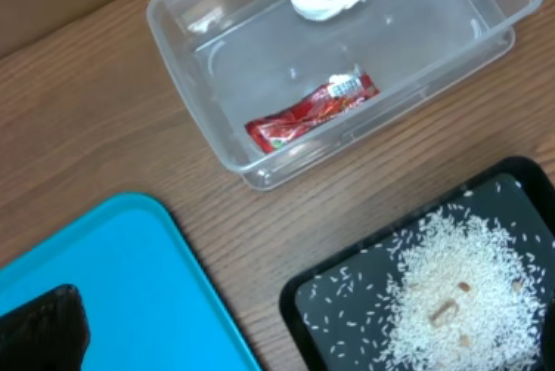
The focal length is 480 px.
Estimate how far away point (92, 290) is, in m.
0.476
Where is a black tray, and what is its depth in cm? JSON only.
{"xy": [514, 195], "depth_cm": 47.1}
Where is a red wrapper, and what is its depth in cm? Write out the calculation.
Location: (350, 87)
Endpoints: (255, 139), (368, 78)
Size in the image = √((368 − 255)² + (139 − 78)²) = 128 px
True size ≈ 13.2 cm
Depth = focal length × true size ÷ size in the image = 480 × 13.2 ÷ 128 = 49.5 cm
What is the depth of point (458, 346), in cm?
44.0
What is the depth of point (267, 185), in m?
0.489
